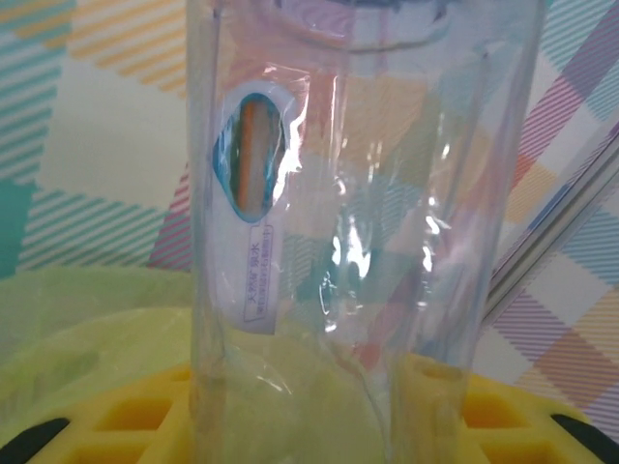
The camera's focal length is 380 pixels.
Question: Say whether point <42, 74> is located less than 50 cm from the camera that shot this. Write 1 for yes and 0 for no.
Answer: 1

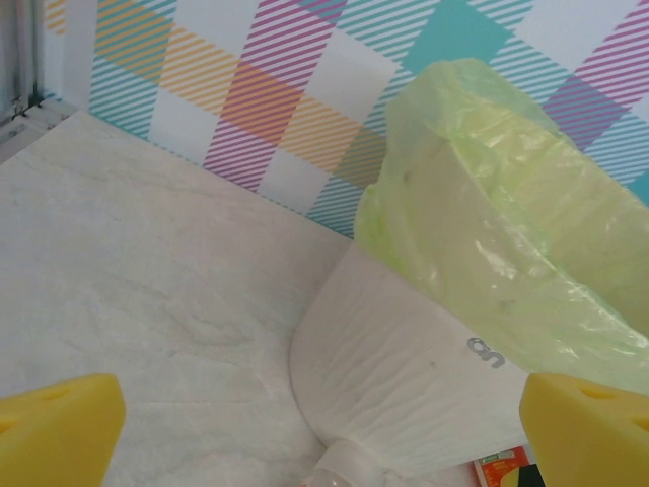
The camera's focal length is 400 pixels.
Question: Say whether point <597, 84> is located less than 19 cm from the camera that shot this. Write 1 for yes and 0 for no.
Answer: 0

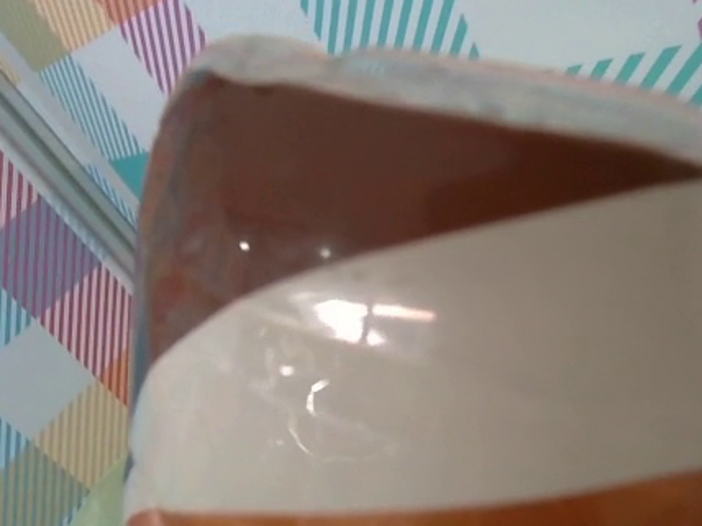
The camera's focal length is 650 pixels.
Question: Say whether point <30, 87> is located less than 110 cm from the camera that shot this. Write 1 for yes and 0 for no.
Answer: 1

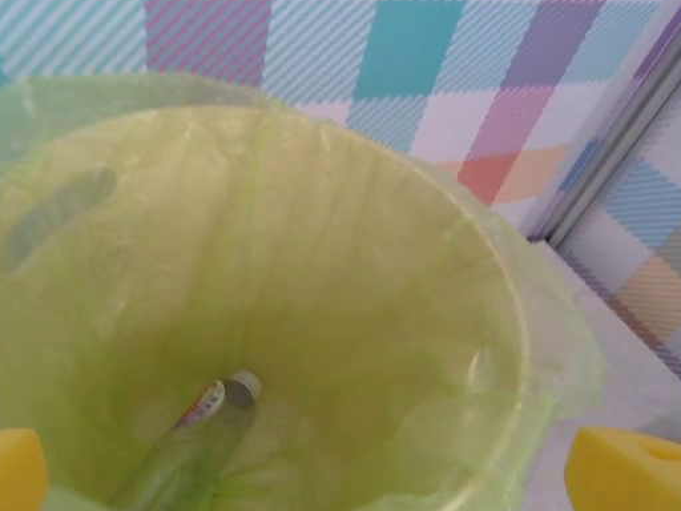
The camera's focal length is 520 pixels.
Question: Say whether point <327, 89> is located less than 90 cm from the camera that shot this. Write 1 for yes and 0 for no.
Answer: 1

